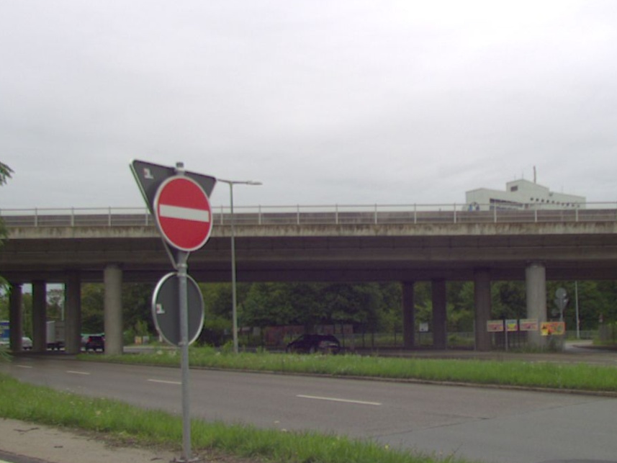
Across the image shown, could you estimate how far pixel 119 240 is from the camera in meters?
43.6

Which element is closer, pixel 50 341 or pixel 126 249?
pixel 126 249

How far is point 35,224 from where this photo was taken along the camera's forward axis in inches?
1751

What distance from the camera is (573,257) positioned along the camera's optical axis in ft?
144

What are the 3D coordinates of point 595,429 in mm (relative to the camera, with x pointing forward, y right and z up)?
(10279, 4242, -2837)

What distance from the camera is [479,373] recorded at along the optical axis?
17.6 meters

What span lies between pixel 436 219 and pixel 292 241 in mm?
8882

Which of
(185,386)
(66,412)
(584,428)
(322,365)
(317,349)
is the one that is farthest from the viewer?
(317,349)

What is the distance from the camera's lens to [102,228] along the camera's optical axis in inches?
1734

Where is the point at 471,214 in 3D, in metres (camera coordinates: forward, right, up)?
(42.99, 9.80, 0.97)

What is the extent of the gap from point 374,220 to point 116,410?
30841 mm

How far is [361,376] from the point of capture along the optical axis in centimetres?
2078

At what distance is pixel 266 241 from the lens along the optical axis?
147 feet

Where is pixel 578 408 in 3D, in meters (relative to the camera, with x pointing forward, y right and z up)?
(12.43, 4.81, -3.06)

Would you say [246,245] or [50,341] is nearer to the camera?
[246,245]

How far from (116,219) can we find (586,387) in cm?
3554

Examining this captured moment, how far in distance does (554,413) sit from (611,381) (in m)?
3.40

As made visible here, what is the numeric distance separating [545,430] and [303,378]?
13.1 m

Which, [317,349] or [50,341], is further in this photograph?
[50,341]

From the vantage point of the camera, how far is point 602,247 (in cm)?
4232

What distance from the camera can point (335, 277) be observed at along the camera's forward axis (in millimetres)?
60831

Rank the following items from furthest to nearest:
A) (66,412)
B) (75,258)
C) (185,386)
(75,258), (185,386), (66,412)

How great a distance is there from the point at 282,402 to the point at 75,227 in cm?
3342
